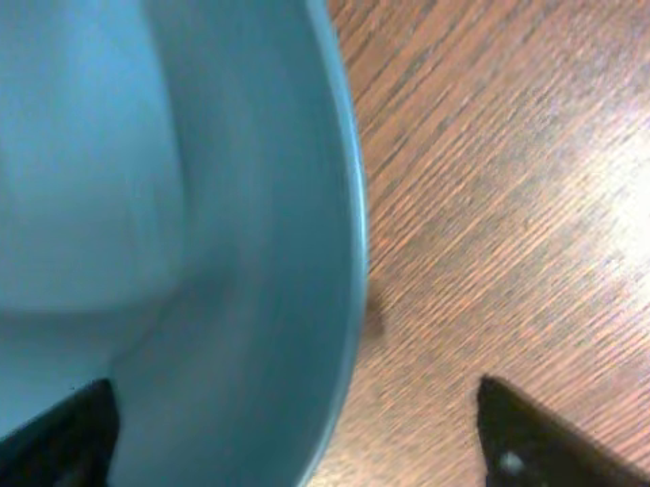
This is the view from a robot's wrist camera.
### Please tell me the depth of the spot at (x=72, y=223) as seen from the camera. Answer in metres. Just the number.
0.115

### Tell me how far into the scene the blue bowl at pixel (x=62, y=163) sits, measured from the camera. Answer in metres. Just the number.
0.109

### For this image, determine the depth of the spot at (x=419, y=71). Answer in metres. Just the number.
0.101

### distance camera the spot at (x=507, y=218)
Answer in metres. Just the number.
0.111

